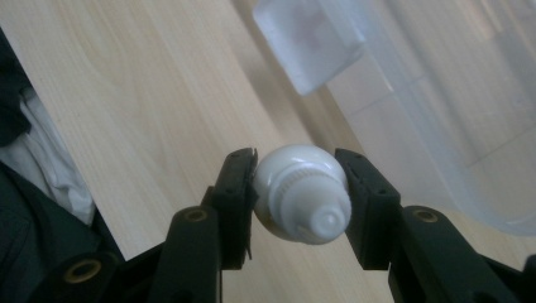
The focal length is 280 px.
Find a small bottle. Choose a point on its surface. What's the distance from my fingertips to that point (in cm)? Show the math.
Where the fingertips would meet: pixel (289, 172), depth ≈ 11.2 cm
Small bottle: pixel (302, 206), depth ≈ 7.0 cm
Ahead = object depth − fingertip depth = 7.0 − 11.2 = -4.2 cm
Right of the fingertips ≈ 0.0 cm
Down from the fingertips ≈ 0.6 cm
Straight-line distance = √(ahead² + right² + down²) = √((-4.2)² + 0.0² + 0.6²) = 4.2 cm
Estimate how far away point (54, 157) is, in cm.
28.8
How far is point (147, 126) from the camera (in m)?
0.225
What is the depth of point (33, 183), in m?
0.279
